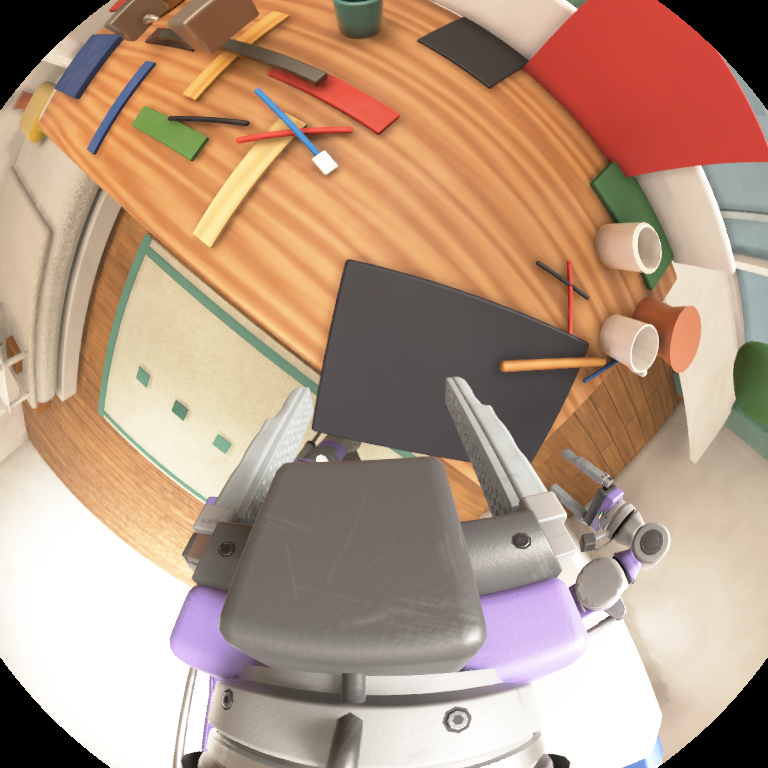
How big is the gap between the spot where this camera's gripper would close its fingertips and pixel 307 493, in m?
0.127

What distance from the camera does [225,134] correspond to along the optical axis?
0.949 ft

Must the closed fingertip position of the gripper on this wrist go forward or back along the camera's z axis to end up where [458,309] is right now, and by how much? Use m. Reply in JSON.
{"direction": "forward", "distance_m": 0.242}

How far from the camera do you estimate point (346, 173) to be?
0.338m

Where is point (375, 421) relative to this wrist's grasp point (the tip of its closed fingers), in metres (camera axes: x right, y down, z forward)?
(-0.011, 0.058, 0.316)

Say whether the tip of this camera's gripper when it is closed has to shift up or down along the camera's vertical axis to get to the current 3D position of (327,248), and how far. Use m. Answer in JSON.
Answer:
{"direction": "up", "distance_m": 0.208}

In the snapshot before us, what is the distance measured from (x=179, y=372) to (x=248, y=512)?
5.156ft

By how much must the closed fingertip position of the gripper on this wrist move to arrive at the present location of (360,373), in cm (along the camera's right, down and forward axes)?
(-3.4, -2.3, 28.1)

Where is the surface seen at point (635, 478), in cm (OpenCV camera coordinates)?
(192.2, 72.2, 148.2)

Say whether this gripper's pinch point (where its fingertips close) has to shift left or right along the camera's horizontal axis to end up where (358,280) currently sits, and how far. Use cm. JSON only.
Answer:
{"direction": "left", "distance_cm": 3.3}

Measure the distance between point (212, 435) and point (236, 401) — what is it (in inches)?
12.42

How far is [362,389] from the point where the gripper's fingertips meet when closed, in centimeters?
29.4

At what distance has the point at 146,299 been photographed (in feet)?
3.534

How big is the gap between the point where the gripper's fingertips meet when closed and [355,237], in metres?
0.309

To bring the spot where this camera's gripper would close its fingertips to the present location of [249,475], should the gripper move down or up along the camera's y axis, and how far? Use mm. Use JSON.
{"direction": "down", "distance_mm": 27}

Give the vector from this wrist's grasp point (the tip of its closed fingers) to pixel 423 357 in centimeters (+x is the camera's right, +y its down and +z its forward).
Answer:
(6.5, -4.8, 27.2)

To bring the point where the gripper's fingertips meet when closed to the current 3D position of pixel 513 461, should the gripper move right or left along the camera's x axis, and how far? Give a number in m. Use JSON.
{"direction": "right", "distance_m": 0.049}

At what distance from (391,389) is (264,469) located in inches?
14.58

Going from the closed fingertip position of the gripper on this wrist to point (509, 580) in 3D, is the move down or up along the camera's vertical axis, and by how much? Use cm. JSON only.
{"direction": "down", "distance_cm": 3.2}

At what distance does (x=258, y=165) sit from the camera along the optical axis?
0.313 m
